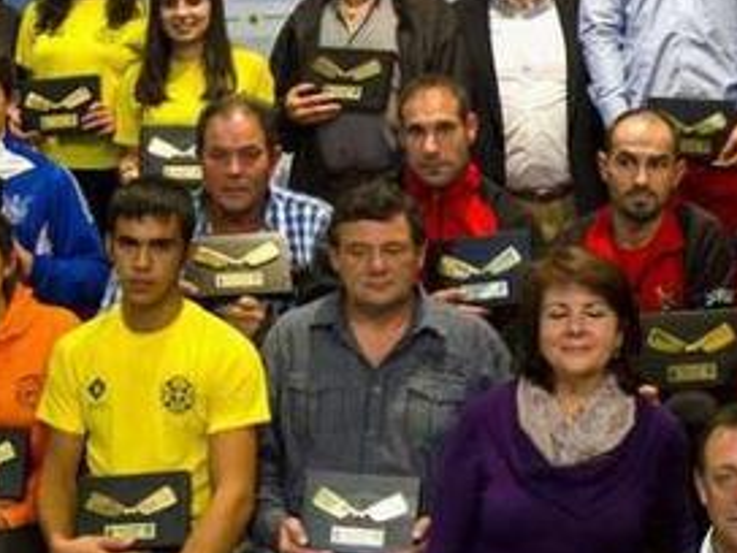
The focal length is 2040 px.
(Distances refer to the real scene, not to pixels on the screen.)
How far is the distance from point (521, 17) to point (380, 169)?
62 cm

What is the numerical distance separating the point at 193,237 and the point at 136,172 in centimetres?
91

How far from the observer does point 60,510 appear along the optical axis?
4.15 m

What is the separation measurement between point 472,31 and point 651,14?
0.47m

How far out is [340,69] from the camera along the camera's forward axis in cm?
507

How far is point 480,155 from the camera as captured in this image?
5.29m

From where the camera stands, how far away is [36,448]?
170 inches

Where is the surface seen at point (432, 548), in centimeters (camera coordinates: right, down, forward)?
(12, 50, 373)

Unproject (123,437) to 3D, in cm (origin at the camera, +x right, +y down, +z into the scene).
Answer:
(-48, 32, 411)

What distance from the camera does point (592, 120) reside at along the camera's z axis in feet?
17.4

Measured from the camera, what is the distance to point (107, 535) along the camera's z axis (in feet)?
13.3

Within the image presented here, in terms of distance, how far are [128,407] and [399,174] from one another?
1156 millimetres

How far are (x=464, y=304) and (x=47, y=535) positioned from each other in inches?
39.5

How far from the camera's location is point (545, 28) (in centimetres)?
536

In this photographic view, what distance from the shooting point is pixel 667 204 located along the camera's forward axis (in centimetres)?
450

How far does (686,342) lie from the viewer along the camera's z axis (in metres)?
4.12

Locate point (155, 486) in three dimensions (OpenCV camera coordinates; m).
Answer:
(-0.41, 0.41, 4.04)
